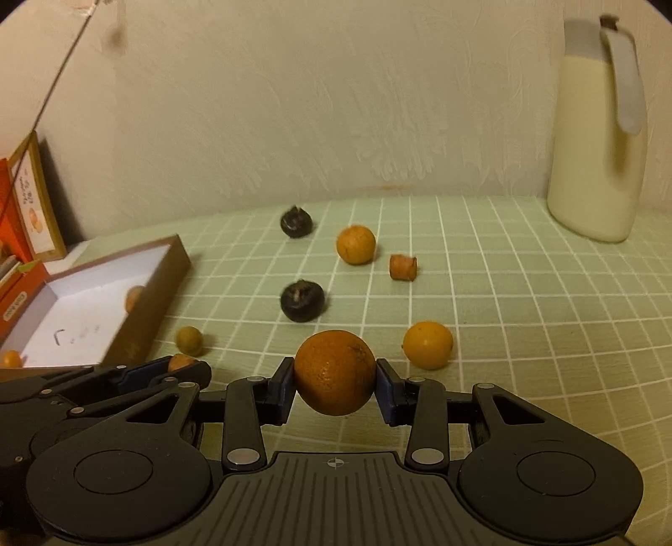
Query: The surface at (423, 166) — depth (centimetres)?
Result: The camera is 41.5 cm from the surface at (423, 166).
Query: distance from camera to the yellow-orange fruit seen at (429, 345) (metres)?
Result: About 0.195 m from the camera.
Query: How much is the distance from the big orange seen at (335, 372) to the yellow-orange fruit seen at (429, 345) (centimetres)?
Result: Somewhere around 10.0 cm.
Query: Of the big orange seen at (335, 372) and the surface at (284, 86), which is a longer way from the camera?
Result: The surface at (284, 86), by depth.
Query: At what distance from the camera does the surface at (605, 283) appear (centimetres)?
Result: Approximately 23.0 cm.
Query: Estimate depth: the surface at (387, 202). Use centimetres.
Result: It's about 41.7 cm away.
